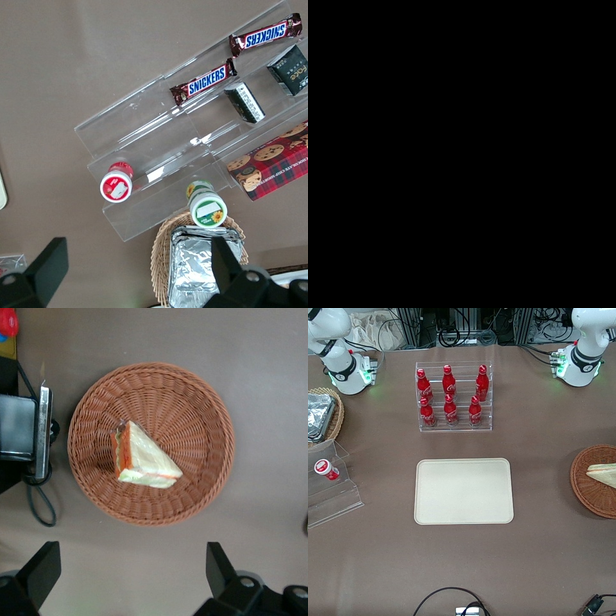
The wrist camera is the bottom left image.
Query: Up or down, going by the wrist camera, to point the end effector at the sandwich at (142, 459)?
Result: up
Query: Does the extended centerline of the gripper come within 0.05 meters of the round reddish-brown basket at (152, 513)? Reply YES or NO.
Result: NO
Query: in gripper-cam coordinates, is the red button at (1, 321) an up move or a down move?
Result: up
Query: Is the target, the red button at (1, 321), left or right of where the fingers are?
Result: left
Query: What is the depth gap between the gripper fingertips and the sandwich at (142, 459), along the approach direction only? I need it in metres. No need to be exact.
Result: 0.23
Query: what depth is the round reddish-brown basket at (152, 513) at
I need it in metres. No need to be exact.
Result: 0.49
